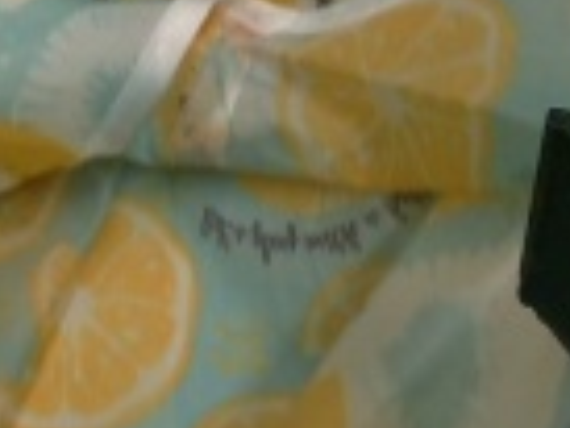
(1) the depth at the cloth at 156,292, in inches?
Solution: 7.1
(2) How far does the surface at 172,81 lie from the point of view of this shot, in inches?
Solution: 6.9
(3) Report the point-to-point distance between the surface at 172,81 and the cloth at 156,292. Use inches.
Solution: 1.7
